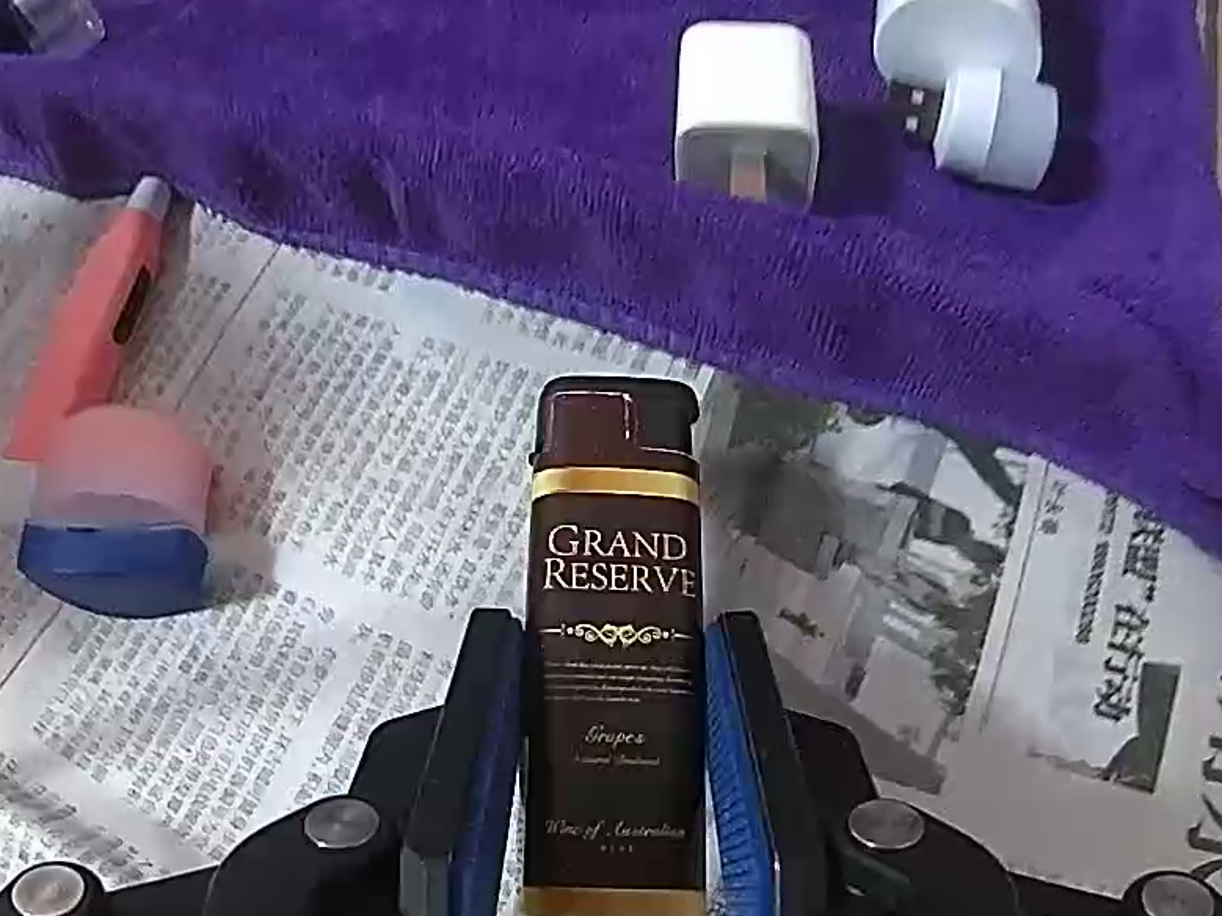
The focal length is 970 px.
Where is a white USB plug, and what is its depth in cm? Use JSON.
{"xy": [995, 124], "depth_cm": 17.0}
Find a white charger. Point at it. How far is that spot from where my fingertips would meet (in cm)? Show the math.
Where the fingertips would meet: at (622, 661), depth ≈ 12.9 cm
White charger: at (747, 105), depth ≈ 16.6 cm
Ahead = object depth - fingertip depth = 16.6 - 12.9 = 3.7 cm
Right of the fingertips ≈ 2.3 cm
Down from the fingertips ≈ -8.8 cm
Total distance = sqrt(ahead^2 + right^2 + down^2) = sqrt(3.7^2 + 2.3^2 + (-8.8)^2) = 9.8 cm
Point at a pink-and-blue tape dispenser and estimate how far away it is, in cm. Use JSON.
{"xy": [120, 505], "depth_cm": 15.2}
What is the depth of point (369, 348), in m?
0.185
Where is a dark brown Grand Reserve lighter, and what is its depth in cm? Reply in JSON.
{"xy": [612, 581], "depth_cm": 12.2}
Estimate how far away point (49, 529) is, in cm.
15.2
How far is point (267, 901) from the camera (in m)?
0.067
